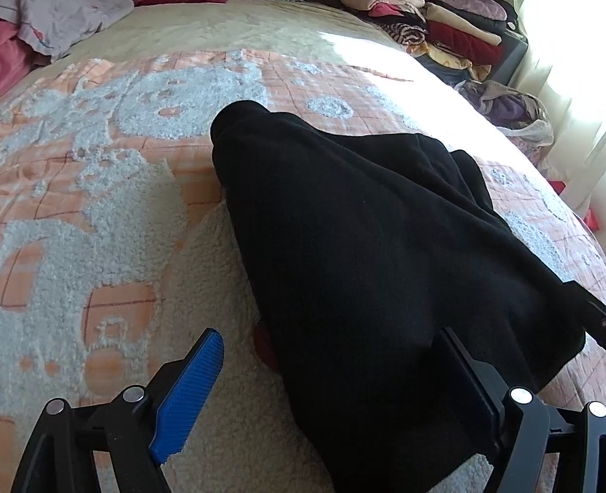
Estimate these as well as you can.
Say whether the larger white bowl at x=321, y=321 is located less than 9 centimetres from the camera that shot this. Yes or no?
Larger white bowl not visible

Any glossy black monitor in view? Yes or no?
No

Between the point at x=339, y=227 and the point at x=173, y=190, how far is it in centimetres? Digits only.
13.9

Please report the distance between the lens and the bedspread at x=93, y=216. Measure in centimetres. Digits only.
18.2

